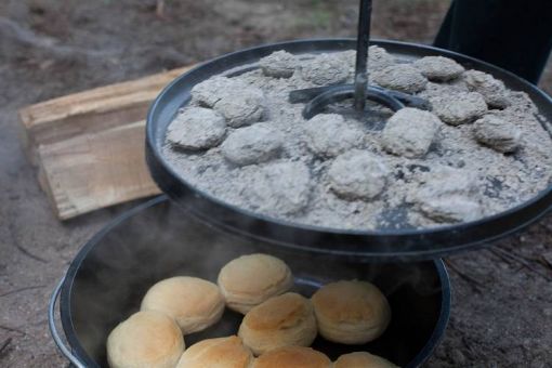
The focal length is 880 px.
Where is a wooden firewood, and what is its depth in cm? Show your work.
Location: (93, 145)
Edges: (46, 191), (186, 67)
Apparent size = √((186 − 46)² + (191 − 67)²) = 187 px
True size ≈ 21.1 cm
Distance from the camera = focal length × true size ÷ apparent size = 880 × 21.1 ÷ 187 = 99.3 cm
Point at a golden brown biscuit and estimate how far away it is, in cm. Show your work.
Location: (186, 302)
Edges: (146, 293), (223, 310)
Apparent size = √((223 − 146)² + (310 − 293)²) = 79 px
True size ≈ 7.1 cm
Distance from the camera = focal length × true size ÷ apparent size = 880 × 7.1 ÷ 79 = 79.1 cm
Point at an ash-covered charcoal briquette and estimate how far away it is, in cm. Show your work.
Location: (448, 196)
Edges: (414, 191), (480, 199)
Apparent size = √((480 − 414)² + (199 − 191)²) = 66 px
True size ≈ 4.4 cm
Distance from the camera = focal length × true size ÷ apparent size = 880 × 4.4 ÷ 66 = 58.7 cm
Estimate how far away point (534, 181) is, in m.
0.61
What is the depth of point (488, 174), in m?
0.61
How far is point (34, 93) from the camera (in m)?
1.25
